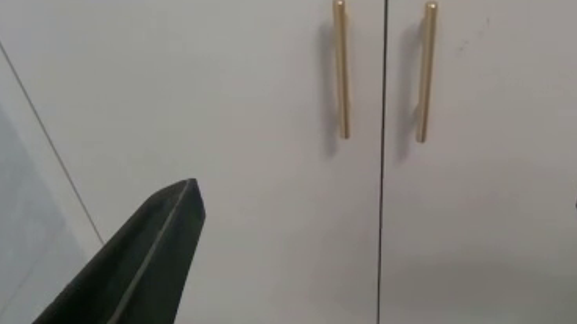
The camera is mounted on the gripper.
Is it pixel 530,277 or pixel 381,66 that's closer to the camera?
pixel 381,66
What depth does the camera see pixel 118,163 at (cm)? No need to be exact. Just the number.
64
Kindly provide the distance between pixel 383,140 and pixel 408,143. Give it in cm. No need to be exact. Just the number.
3
Tell me the distance from the camera to pixel 413,157. Give it in cm. No need to be exact. Just the number.
57
Find the depth of pixel 408,143. Give it in cm. No need to be exact. Just the number.
56
How far is pixel 135,33 from me, looking through this camera (cm)? No need to be exact. Just the number.
53
From where this photo was taken, how far away is pixel 383,140 (cm)? No need to be exact. Just the number.
56
Pixel 381,66 is how far from pixel 530,277 (cm)? No need to be exact. Just the number.
39
